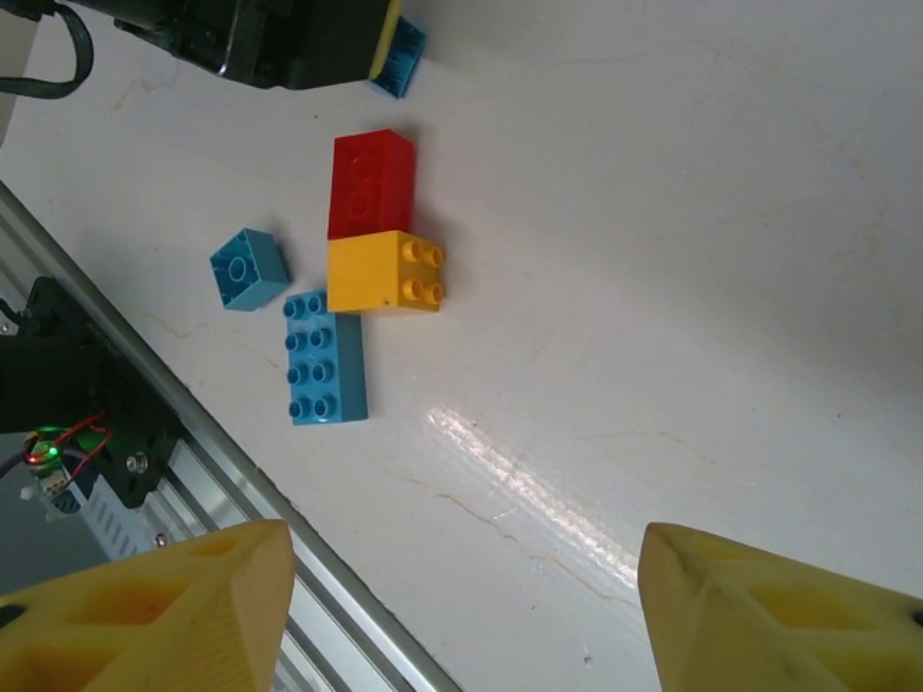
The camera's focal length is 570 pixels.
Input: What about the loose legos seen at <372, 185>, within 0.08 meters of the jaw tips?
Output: no
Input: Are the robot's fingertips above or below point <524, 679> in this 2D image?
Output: above
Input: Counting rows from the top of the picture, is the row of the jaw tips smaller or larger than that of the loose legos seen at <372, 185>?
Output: larger
